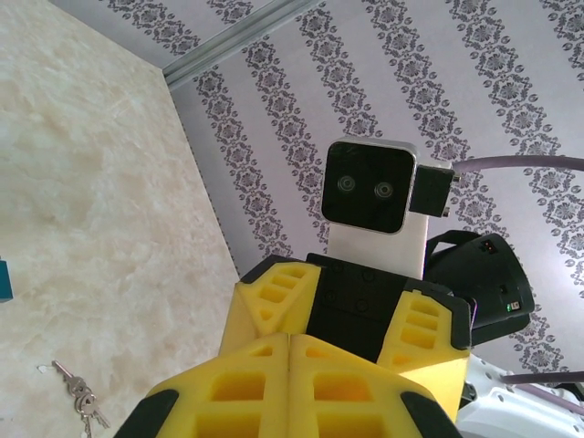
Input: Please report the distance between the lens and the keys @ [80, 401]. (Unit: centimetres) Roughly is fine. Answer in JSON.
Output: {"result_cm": 33}
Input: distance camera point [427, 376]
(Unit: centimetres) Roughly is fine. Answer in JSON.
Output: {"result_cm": 10}
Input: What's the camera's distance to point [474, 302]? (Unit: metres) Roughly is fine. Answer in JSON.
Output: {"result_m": 0.22}
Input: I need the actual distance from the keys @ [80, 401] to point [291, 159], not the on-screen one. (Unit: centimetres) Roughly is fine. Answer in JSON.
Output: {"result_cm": 57}
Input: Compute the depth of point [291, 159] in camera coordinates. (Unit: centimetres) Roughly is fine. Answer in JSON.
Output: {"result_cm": 77}
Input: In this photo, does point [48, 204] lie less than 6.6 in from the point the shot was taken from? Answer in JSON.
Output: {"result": false}
